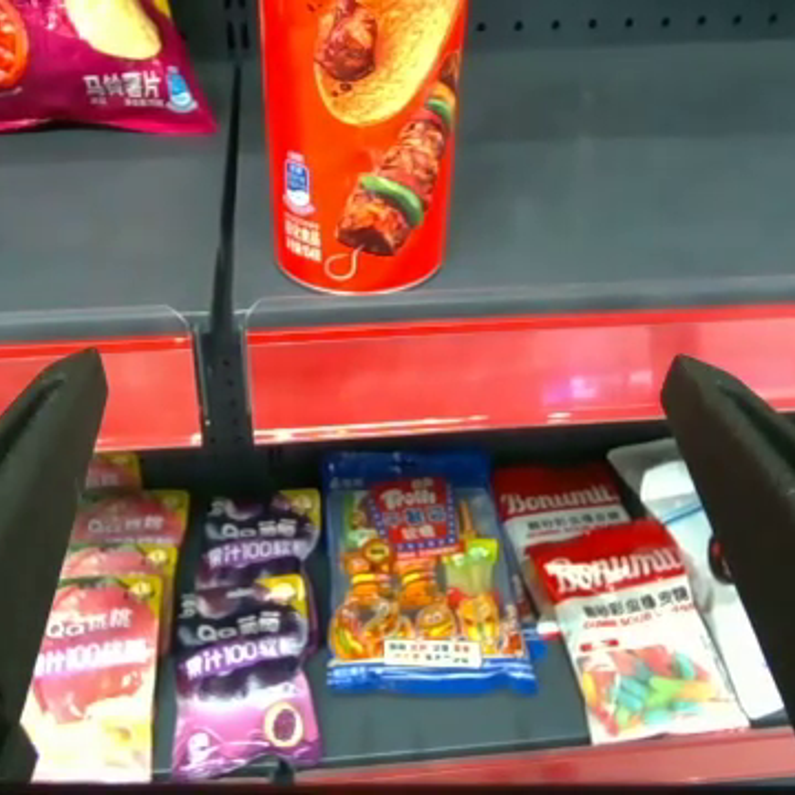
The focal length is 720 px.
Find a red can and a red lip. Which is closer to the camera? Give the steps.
Red can: at (358, 133), depth ≈ 22.0 cm
Red lip: at (557, 352), depth ≈ 25.2 cm
Depths: 22.0 < 25.2
Closer to the camera: red can
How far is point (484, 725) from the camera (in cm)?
55.5
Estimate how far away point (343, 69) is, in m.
0.21
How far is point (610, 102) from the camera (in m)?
0.41
